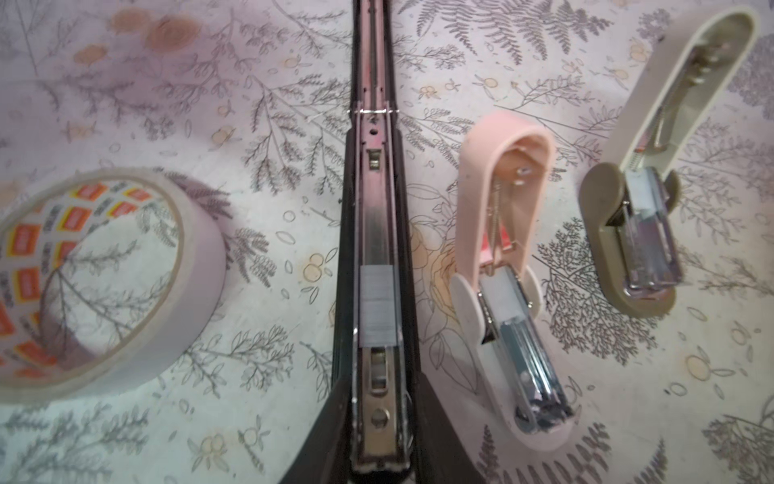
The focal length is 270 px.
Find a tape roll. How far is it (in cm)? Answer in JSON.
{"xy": [109, 299], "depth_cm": 12.7}
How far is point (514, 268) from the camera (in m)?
0.106
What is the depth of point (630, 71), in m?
0.182
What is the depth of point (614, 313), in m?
0.123
